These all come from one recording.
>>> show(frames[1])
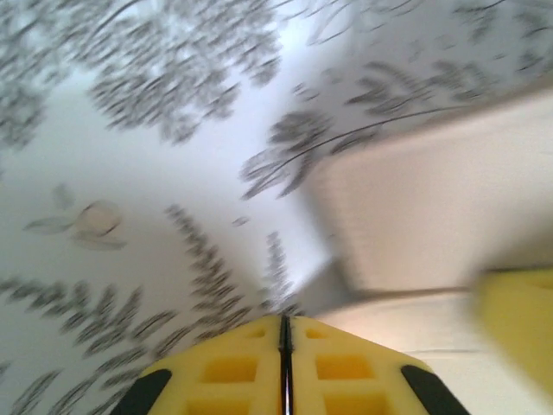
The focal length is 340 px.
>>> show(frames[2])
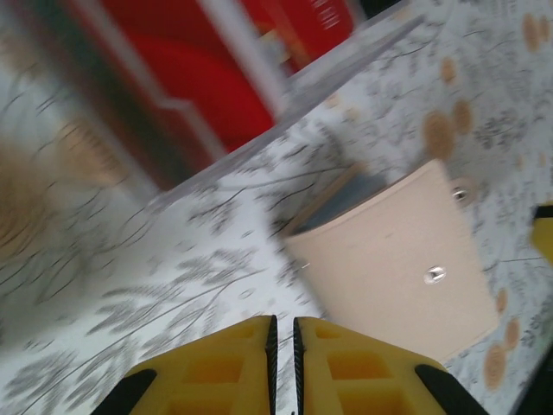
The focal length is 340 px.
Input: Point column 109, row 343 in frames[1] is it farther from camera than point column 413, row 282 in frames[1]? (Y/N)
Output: N
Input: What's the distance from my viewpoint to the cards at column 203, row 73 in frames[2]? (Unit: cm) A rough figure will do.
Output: 10 cm
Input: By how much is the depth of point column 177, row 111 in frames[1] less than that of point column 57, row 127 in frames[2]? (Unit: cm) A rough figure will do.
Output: 4 cm
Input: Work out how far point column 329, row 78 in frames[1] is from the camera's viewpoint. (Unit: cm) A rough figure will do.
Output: 10 cm
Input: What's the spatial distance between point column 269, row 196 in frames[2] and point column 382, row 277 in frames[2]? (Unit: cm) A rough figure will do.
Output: 7 cm
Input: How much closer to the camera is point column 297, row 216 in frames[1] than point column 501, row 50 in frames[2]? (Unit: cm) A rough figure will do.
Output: 21 cm
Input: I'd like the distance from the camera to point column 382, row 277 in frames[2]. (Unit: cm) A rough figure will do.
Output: 16 cm
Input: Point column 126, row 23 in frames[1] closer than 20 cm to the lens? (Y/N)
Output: Y
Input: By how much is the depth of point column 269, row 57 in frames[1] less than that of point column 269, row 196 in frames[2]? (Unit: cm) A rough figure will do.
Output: 8 cm
